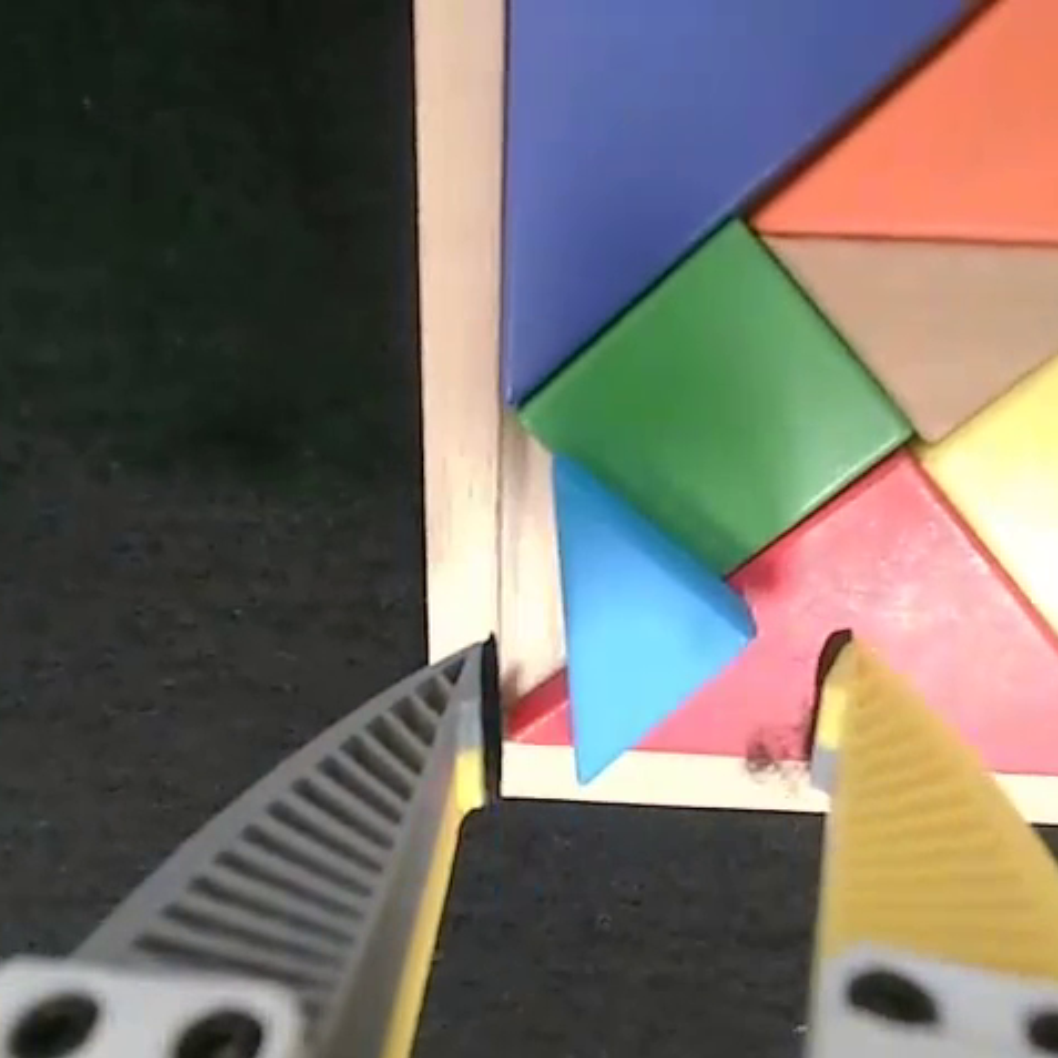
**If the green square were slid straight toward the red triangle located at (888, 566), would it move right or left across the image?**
Right

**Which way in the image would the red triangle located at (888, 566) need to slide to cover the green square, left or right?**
Left

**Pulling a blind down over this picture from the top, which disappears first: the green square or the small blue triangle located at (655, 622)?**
The green square

